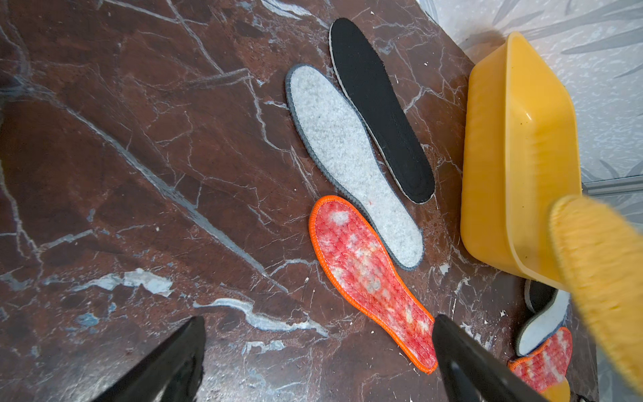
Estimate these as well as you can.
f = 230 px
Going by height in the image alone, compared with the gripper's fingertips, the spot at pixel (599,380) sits lower.
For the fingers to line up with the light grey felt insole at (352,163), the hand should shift 3.6 centimetres right.
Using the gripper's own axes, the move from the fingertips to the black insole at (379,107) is 7.6 centimetres right, 5.7 centimetres up and 24.3 centimetres forward.
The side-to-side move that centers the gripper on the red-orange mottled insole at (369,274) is 5.4 centimetres right.
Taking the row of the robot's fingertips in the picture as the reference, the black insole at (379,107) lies above it.
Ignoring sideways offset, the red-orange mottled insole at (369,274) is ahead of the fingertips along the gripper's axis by 12.4 centimetres.
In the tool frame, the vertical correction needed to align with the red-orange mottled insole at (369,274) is 9.2 centimetres down.
